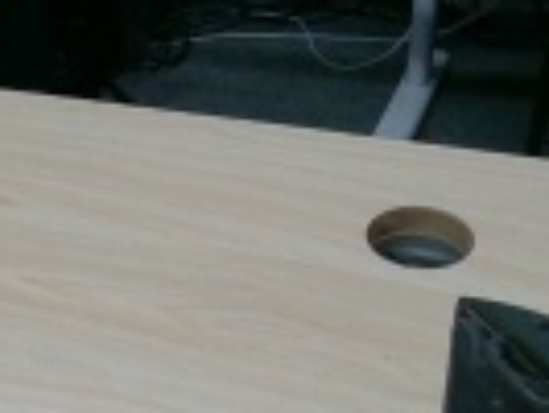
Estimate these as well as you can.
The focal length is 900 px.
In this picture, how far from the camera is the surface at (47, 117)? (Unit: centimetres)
54.8 cm
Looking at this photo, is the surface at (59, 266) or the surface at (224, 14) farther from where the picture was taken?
the surface at (224, 14)
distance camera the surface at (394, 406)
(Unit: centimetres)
35.7 cm
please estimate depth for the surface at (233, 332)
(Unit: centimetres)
39.1 cm
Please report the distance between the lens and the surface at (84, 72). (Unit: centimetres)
170.4 cm
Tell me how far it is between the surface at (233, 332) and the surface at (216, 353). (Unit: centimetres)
1.5 cm
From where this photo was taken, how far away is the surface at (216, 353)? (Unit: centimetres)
38.0 cm
